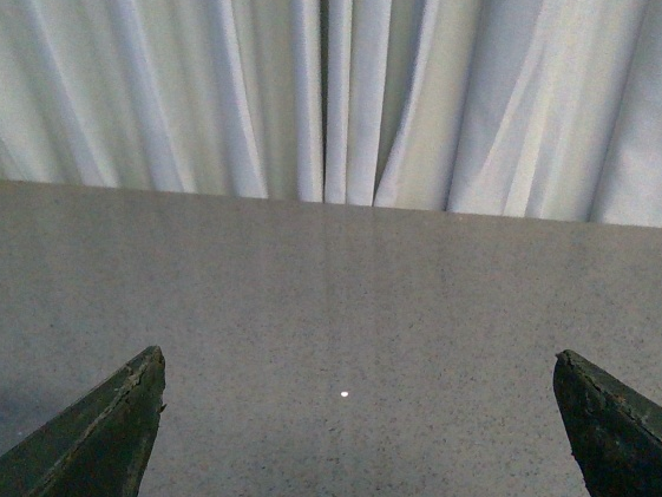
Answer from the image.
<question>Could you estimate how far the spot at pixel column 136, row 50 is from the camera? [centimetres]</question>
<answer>62.3 cm</answer>
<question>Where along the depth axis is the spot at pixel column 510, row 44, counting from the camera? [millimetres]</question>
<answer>504 mm</answer>
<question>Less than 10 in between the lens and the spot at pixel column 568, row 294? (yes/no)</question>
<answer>no</answer>
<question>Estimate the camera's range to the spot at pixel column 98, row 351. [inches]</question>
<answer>17.1 in</answer>
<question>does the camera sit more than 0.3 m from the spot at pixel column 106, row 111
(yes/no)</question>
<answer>yes</answer>
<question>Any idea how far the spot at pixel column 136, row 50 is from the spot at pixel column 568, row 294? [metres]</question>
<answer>0.611 m</answer>
